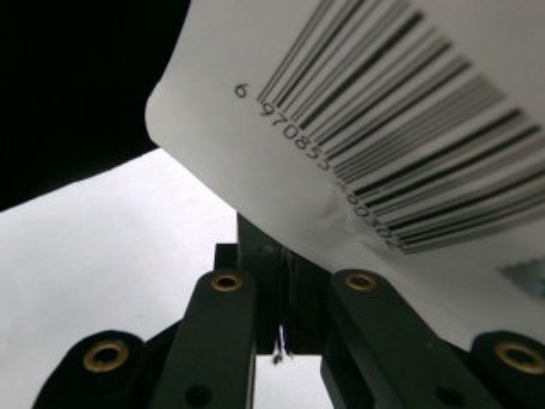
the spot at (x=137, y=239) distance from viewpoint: 283 mm.
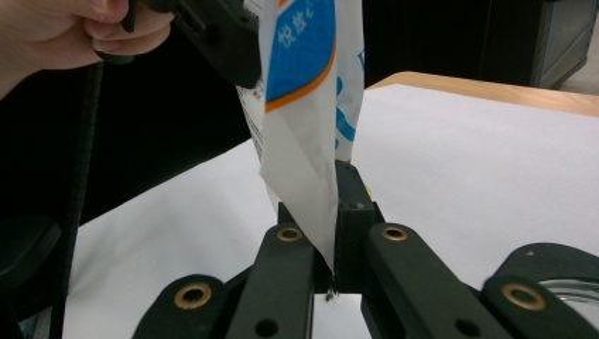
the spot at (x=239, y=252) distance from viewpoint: 277 mm.
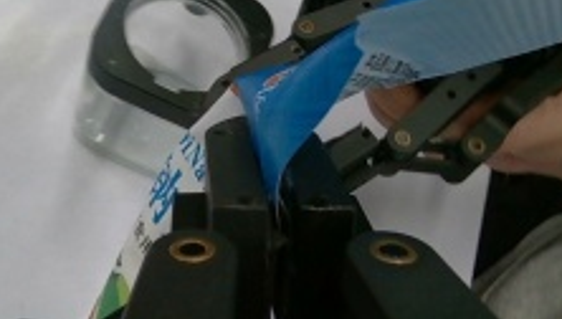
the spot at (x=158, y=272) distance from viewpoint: 69 mm.
